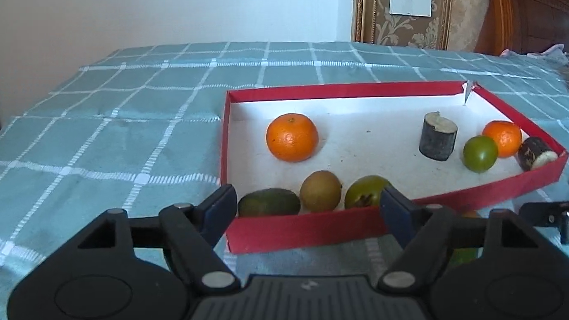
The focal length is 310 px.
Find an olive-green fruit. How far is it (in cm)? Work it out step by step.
Pixel: (320, 191)
Endpoints: (299, 191), (341, 191)
Size in the image = 341 - 299 = 42 px
True size: about 2.7 cm
Depth = focal length * true size / size in the image = 310 * 2.7 / 42 = 19.9 cm
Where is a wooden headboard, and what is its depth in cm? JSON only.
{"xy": [529, 15], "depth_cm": 109.7}
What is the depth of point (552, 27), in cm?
121.1
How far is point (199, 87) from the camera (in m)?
0.416
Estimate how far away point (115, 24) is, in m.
0.725
